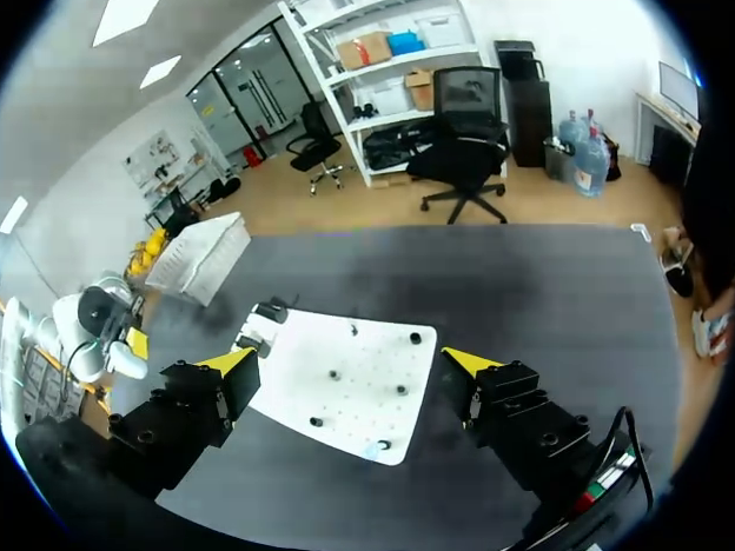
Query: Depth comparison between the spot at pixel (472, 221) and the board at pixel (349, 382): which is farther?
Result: The spot at pixel (472, 221)
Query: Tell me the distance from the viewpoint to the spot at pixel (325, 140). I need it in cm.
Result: About 206.7 centimeters
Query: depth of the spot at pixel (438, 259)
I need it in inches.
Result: About 13.6 inches
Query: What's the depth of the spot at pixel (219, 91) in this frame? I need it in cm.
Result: About 302.6 centimeters
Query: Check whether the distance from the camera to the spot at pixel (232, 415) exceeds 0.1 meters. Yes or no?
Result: No
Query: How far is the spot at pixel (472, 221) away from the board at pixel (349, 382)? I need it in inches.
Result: About 53.5 inches
